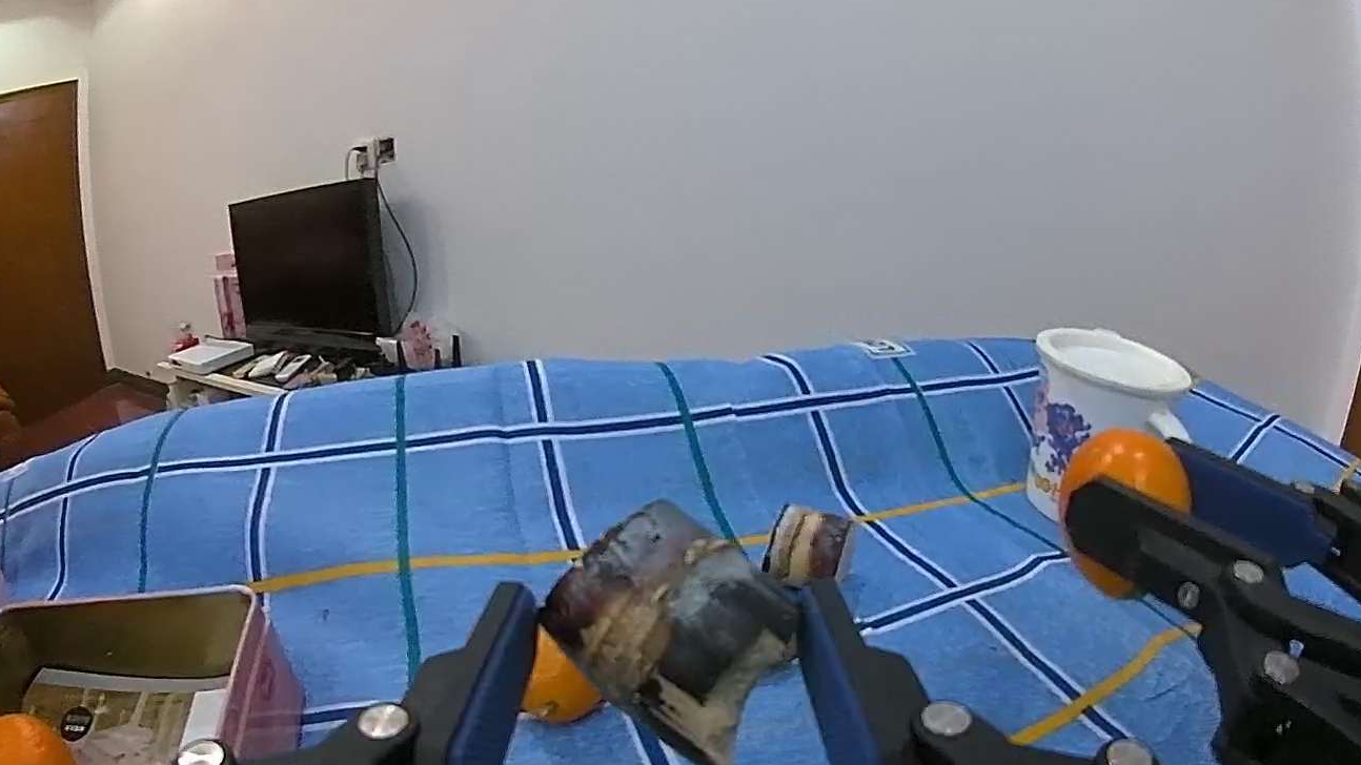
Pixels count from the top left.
Knock the dark mottled cylinder at (663, 614) into the orange fruit at (1142, 461): which way does the orange fruit at (1142, 461) go on camera, left or right? -> Right.
Looking from the camera, where would a wedge on the orange fruit at (1142, 461) stop it from drifting sideways into the dark mottled cylinder at (663, 614), left or right? -> Left.
